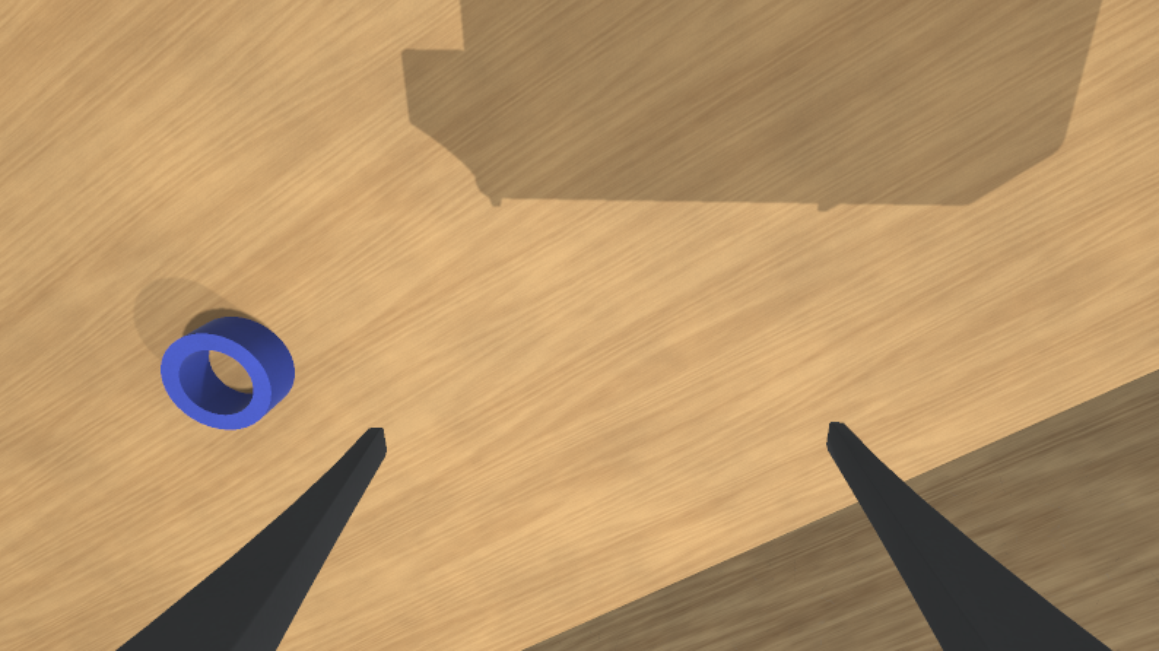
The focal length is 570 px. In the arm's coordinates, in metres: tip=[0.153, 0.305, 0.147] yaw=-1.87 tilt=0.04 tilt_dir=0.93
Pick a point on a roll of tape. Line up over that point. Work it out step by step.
Roll of tape: at (209, 390)
Spot straight below the gripper: (618, 279)
Offset right in the picture ≈ -0.188 m
Offset up in the picture ≈ -0.052 m
Picture right, in the arm's axes = (cos(yaw), sin(yaw)) = (cos(-1.87), sin(-1.87)) = (-0.295, -0.956)
Picture up, in the arm's axes = (-sin(yaw), cos(yaw)) = (0.956, -0.295)
Move = offset right × picture right + offset up × picture up = -0.188 × (-0.295, -0.956) + (-0.052) × (0.956, -0.295) = (0.006, 0.195) m
New position = tip + move = (0.153, 0.305) + (0.006, 0.195) = (0.159, 0.500) m
Distance to move = √(0.006² + 0.195²) = 0.195 m
Lined up already (within 0.02 m)? 0.195 ≥ 0.02, so no
